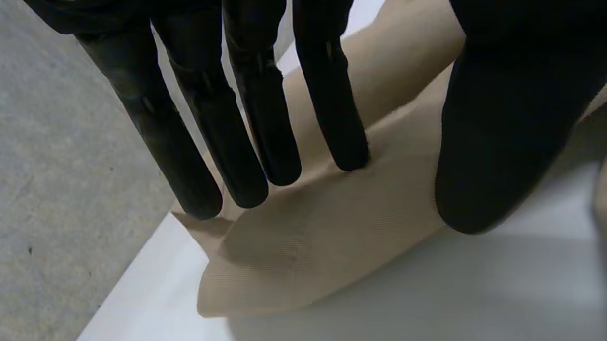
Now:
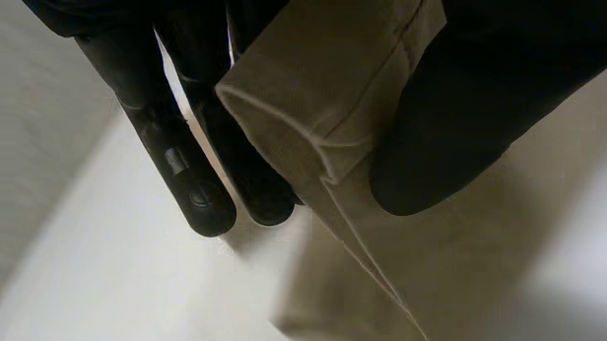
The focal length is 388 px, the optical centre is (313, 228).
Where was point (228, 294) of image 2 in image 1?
out of view
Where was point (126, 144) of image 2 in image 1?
[167, 261]
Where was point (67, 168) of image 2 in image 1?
[77, 305]
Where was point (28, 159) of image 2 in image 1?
[19, 295]
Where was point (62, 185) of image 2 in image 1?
[67, 333]
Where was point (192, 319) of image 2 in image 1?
out of view
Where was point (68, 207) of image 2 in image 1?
out of view
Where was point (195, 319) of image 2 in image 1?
out of view
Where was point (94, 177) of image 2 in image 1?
[113, 318]
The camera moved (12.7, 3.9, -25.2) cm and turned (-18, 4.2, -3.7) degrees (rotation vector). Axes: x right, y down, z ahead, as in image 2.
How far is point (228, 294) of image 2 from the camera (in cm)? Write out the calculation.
Same point in image 1: out of view, so can't triangulate
Depth ≈ 30.3 cm
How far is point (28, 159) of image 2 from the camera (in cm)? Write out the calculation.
Same point in image 1: (19, 295)
Lens distortion: small
Without the rotation = (19, 295) rotated by (18, -4.2, 3.7) degrees = (-29, 151)
Shift in x = -29 − 28 = -57 px
Pixels from centre = -29 − 313 = -342 px
Depth = (focal length × move right − pixels from centre × move ahead) ÷ shift = (388 × 12.7 − (-342) × (-25.2)) ÷ (-57) = (4927.6 − 8618.4) ÷ (-57) = -3690.8 ÷ (-57) = 64.8 cm
